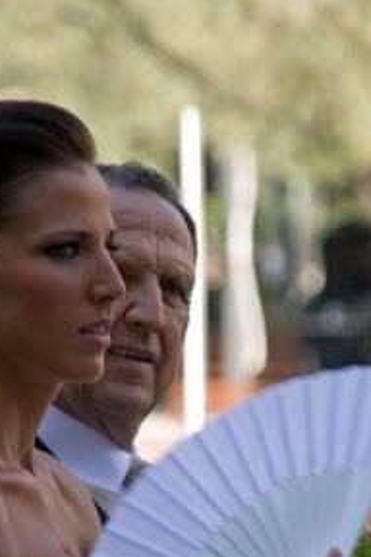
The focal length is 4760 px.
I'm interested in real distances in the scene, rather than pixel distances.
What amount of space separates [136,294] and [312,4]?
3682 cm

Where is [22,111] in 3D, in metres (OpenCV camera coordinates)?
(-0.19, -0.20, 5.68)

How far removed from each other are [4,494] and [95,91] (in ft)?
134

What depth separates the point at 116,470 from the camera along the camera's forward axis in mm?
7430

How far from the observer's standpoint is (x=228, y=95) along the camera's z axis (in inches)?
1819

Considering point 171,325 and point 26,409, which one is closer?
point 26,409

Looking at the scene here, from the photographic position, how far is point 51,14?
4482cm

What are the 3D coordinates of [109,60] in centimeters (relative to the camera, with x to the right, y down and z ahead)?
(-73, -209, 4580)

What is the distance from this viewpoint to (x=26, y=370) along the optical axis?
5640 mm

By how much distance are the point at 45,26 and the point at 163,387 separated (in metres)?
37.3

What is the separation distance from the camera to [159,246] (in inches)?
299

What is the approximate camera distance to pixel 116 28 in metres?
45.0

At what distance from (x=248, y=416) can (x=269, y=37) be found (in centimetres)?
3992

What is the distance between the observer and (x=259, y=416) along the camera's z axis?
200 inches

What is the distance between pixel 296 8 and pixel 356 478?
1545 inches

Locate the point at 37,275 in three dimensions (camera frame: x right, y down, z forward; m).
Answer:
(-0.17, 0.00, 5.53)

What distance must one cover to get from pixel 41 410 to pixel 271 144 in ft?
138

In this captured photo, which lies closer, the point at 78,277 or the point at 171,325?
the point at 78,277

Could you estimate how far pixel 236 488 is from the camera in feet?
16.7

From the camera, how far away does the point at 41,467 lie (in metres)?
6.22
